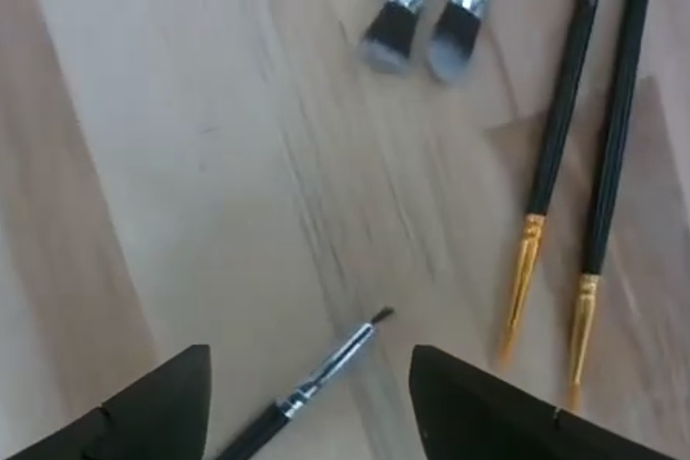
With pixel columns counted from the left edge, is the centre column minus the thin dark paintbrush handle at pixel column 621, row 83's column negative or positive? Negative
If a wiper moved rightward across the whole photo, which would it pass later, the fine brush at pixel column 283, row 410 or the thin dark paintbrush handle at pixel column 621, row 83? The thin dark paintbrush handle
